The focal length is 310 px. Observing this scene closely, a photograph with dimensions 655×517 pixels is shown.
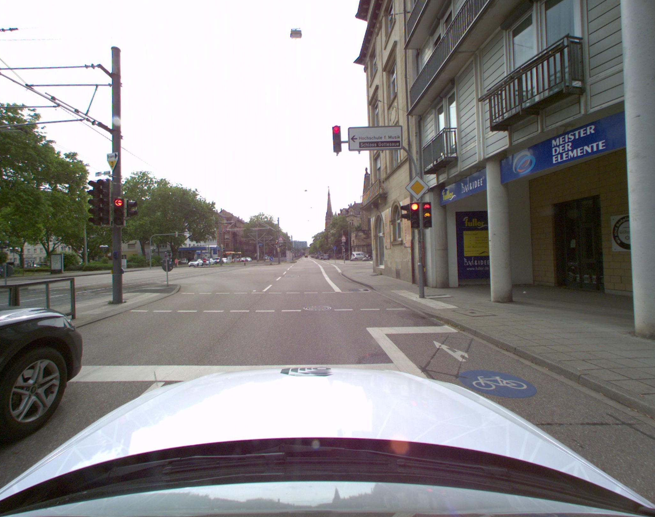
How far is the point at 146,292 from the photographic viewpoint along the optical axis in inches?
453

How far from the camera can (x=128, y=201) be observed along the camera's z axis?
903 centimetres

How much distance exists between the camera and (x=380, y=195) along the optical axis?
17806 millimetres

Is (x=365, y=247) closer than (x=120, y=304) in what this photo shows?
No

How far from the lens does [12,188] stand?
83.6ft

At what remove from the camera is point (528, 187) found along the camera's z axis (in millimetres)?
12798

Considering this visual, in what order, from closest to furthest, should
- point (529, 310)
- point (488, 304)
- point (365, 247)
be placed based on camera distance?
point (529, 310) < point (488, 304) < point (365, 247)

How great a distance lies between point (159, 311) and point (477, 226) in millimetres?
11770

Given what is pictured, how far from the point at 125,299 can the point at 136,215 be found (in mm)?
2897

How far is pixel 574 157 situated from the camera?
21.9 ft

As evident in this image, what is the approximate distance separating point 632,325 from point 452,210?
25.6 feet

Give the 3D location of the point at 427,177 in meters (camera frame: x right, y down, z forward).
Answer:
(3.96, -3.23, 12.72)

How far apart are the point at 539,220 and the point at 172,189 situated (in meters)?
66.2

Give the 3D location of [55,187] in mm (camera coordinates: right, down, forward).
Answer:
(-35818, -9198, 37245)

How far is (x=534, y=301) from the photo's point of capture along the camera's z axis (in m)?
8.72

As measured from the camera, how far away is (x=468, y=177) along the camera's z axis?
33.6 ft

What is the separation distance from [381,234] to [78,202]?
37.8 m

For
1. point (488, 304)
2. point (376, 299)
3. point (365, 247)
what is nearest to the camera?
point (488, 304)

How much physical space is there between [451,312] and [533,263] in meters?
7.53

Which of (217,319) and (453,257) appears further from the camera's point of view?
(453,257)

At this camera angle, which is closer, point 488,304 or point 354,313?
point 354,313

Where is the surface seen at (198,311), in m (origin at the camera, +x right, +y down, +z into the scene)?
(-3.45, 1.38, 7.91)

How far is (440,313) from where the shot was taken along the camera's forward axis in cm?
738
